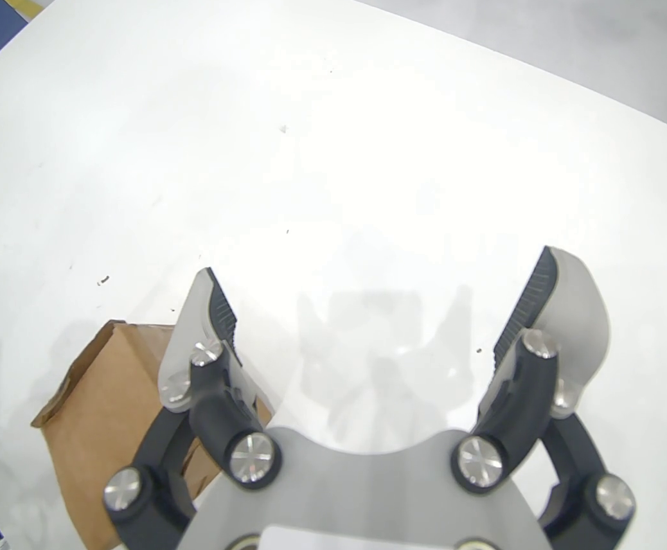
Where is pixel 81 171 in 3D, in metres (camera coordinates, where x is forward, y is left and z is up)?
(0.320, 0.264, 0.107)

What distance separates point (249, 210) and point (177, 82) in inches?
7.69

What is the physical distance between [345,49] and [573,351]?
0.345 meters

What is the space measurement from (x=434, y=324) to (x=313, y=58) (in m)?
0.292

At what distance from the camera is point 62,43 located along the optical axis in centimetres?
39.7

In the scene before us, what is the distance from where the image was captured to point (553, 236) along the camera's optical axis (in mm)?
218

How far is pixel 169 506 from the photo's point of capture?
0.075 metres

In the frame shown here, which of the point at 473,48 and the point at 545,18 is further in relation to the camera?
the point at 545,18

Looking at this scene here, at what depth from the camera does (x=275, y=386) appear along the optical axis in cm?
23.0

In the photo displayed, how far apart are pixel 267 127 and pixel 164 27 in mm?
238

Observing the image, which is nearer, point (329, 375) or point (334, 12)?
point (329, 375)

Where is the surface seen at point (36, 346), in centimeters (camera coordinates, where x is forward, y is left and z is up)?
(27.5, 26.1, -6.3)

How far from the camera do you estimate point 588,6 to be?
1.005 m

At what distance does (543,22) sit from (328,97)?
1363 millimetres

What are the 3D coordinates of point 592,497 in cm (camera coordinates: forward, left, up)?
(6.2, -5.6, -4.9)

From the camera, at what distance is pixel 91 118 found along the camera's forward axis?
1.114 feet

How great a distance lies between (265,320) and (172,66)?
0.320 m

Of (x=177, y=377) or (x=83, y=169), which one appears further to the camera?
(x=83, y=169)

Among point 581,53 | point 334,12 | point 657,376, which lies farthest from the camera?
point 581,53

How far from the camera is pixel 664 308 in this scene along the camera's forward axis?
191 millimetres

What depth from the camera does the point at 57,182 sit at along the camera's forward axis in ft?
1.058

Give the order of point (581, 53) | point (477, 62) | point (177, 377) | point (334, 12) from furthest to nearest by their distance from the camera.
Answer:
point (581, 53) > point (334, 12) > point (477, 62) > point (177, 377)

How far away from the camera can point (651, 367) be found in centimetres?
18.5
